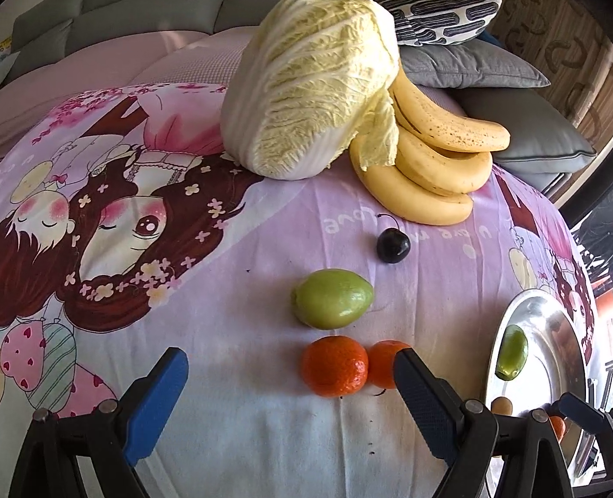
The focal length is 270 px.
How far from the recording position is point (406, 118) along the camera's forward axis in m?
0.197

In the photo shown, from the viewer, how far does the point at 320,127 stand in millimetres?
168

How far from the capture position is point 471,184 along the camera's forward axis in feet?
0.746

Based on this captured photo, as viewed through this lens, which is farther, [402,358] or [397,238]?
[397,238]

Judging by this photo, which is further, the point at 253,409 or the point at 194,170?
the point at 194,170

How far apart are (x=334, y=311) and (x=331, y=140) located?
12.0cm

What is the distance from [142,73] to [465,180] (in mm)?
591

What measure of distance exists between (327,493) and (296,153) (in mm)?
239

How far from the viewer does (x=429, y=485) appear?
12.1 cm

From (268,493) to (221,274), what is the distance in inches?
6.00

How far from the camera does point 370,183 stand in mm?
230

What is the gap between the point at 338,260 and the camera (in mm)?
205

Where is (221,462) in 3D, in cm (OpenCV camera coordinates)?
(-4.9, 12.6, 11.5)

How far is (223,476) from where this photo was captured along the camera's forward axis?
0.361 ft

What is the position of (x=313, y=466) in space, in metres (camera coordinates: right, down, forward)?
(0.007, 0.133, 0.124)

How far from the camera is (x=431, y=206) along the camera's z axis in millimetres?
240

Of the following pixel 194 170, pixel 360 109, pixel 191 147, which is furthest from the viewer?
pixel 191 147

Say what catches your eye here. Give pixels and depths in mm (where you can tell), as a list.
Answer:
- steel bowl (549, 309)
- green fruit (332, 298): 156 mm
- dark cherry (393, 247): 207 mm
- napa cabbage (312, 87): 143 mm
